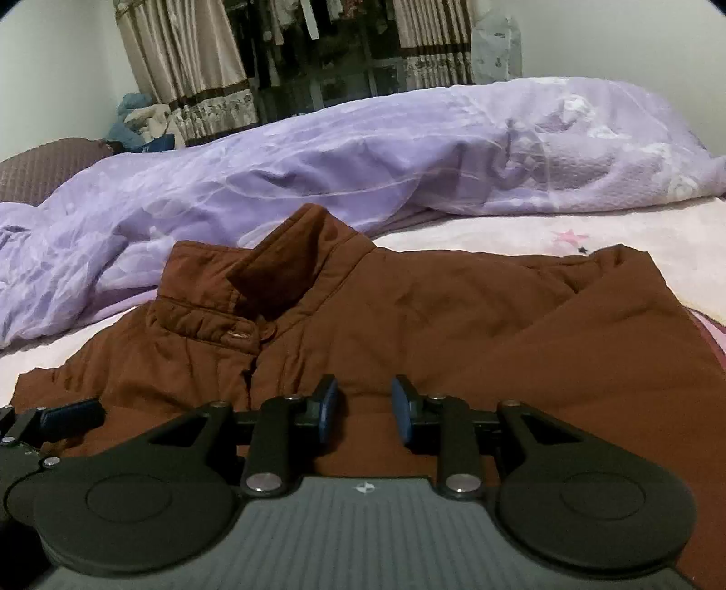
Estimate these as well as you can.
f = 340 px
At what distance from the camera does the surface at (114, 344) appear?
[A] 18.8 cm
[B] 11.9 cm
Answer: [A] 18.8 cm
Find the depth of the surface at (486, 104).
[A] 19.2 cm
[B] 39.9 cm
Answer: [B] 39.9 cm
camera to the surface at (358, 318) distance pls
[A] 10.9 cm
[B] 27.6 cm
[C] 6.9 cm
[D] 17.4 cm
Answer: [D] 17.4 cm
